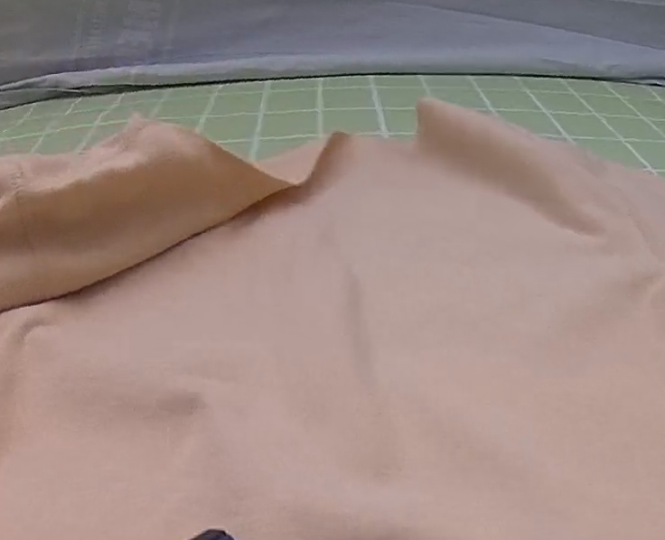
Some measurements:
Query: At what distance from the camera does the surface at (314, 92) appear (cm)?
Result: 46.8
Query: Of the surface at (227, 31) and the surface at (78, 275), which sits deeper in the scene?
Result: surface at (227, 31)
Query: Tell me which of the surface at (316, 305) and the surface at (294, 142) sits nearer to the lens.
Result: surface at (316, 305)
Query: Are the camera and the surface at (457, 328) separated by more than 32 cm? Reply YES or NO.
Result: NO.
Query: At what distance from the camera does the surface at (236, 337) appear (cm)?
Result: 23.0
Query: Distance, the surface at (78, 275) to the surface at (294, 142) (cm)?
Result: 17.0
